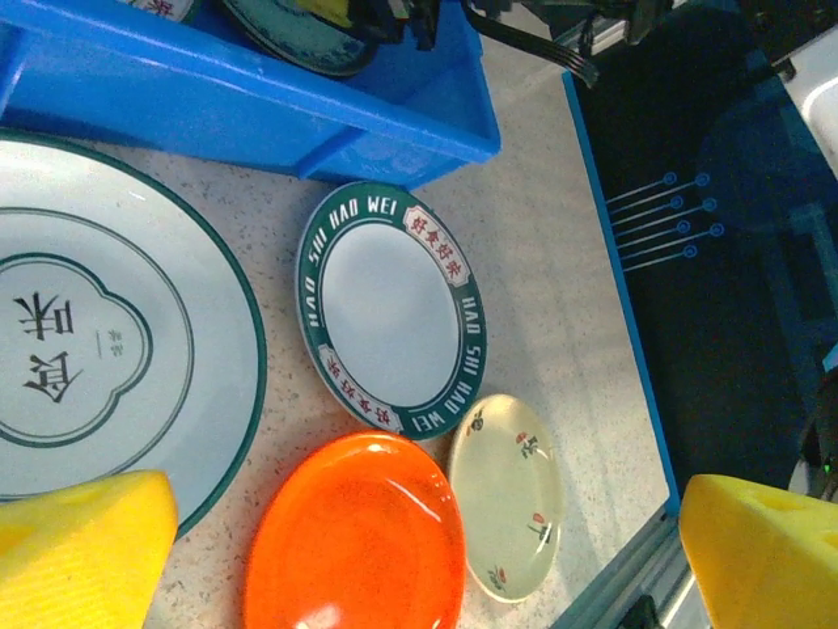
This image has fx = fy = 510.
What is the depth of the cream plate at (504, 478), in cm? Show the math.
Physical span ≈ 15.0 cm
Edges: (487, 398), (530, 594)
Span in the image = √((530 − 487)² + (594 − 398)²) = 201 px
Depth = focal length × physical span / span in the image = 510 × 15.0 / 201 = 38.1 cm
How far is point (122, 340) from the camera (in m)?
0.23
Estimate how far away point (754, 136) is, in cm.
66.1
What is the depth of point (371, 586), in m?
0.29
